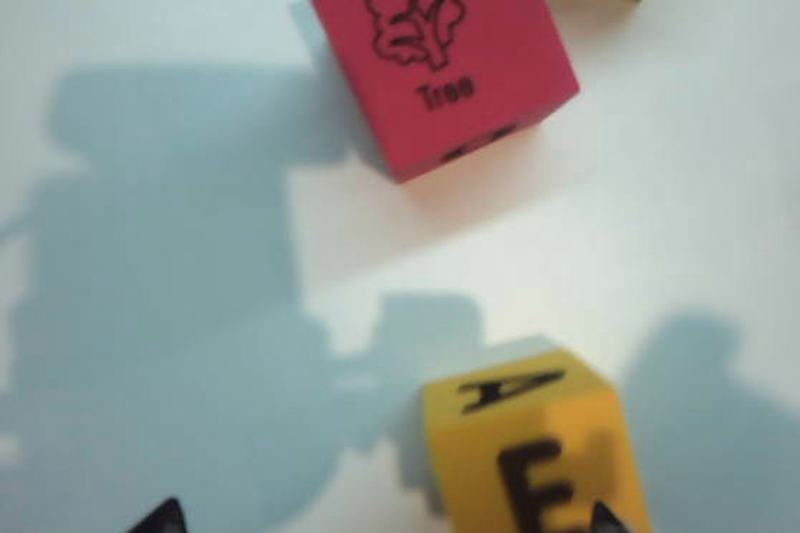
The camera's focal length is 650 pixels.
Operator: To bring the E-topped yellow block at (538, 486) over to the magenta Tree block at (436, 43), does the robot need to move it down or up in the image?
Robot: up
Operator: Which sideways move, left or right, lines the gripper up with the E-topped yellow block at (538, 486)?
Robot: right
